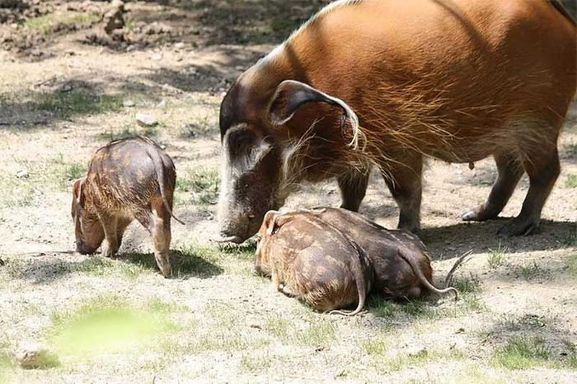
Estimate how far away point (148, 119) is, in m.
16.64
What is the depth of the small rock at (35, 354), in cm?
844.5
